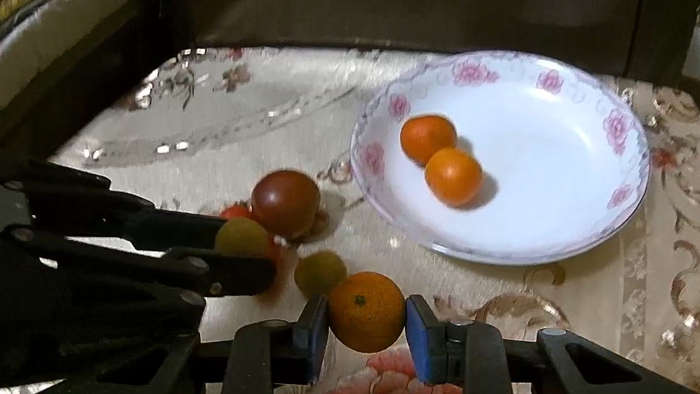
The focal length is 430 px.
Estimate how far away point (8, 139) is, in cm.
30.8
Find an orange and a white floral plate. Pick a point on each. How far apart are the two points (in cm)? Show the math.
Orange: at (366, 308), depth: about 13.2 cm
White floral plate: at (560, 148), depth: about 25.7 cm
Offset in the image plane: about 14.3 cm
Depth offset = 25.7 - 13.2 = 12.5 cm
Distance = sqrt(offset in the image plane^2 + depth offset^2) = sqrt(14.3^2 + 12.5^2) = 19.0 cm
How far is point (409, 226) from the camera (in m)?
0.216
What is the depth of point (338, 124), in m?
0.325
